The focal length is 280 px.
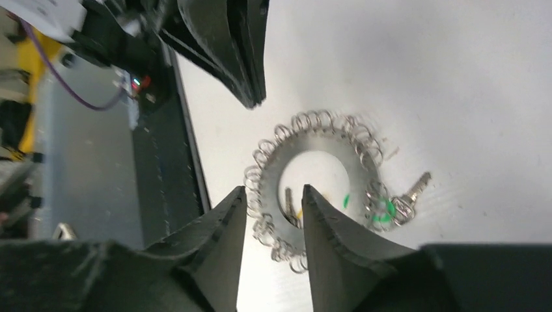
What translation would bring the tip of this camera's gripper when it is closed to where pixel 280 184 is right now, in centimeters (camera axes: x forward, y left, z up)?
(17.5, -0.6, -1.3)

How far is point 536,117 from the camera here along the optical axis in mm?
214

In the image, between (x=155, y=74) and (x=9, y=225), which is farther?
(x=9, y=225)

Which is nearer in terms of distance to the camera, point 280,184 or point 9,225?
point 280,184

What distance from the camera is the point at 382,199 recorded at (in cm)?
26.2

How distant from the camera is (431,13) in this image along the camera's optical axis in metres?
0.269

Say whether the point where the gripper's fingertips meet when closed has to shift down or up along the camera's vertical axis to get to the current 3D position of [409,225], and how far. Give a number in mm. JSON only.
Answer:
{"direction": "down", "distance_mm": 42}

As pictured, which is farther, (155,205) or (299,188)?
(155,205)

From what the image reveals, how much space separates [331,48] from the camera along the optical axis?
0.322m

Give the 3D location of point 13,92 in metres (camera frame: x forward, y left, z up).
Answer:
(2.115, 1.998, 0.500)

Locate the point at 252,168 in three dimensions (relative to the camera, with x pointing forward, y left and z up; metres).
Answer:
(0.350, 0.029, -0.013)

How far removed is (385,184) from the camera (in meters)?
0.263

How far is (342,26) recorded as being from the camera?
0.319 m

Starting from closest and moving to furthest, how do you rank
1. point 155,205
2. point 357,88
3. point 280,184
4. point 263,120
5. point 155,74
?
point 357,88, point 280,184, point 263,120, point 155,205, point 155,74

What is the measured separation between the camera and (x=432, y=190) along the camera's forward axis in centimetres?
24.2

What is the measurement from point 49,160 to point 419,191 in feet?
2.751

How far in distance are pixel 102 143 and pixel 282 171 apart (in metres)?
0.441

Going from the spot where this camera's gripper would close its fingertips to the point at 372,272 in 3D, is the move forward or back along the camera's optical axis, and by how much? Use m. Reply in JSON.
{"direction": "back", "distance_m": 0.106}

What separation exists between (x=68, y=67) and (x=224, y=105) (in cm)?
61.7

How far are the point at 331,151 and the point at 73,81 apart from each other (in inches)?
28.85

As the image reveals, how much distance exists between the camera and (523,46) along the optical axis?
22.6 cm

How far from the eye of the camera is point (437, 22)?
0.265 metres

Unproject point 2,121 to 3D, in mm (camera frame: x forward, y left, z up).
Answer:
(2023, 1991, 270)

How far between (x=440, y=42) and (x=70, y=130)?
76.6 cm

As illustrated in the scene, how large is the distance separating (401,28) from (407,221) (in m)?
0.191

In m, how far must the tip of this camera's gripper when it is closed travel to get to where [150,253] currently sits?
0.089

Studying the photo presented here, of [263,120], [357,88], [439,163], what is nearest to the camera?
[439,163]
